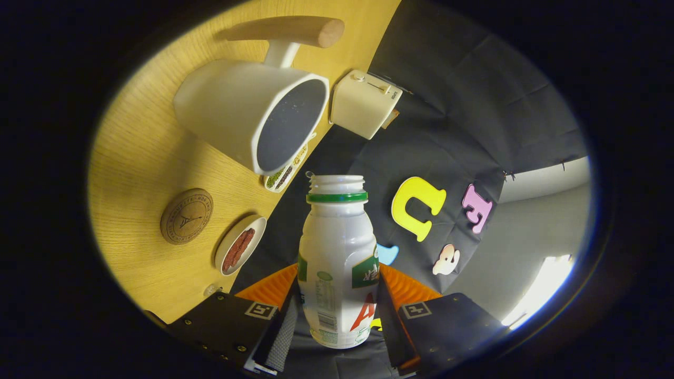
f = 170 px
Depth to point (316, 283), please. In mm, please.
about 99 mm
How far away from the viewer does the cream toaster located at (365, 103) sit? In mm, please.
about 333 mm
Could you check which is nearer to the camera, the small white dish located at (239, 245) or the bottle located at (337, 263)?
the bottle
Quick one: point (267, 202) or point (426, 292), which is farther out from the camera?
point (267, 202)
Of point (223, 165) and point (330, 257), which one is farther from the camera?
point (223, 165)
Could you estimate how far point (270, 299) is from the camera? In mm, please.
about 84 mm
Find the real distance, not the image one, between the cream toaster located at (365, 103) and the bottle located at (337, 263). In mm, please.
about 376 mm
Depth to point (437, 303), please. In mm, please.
about 65 mm
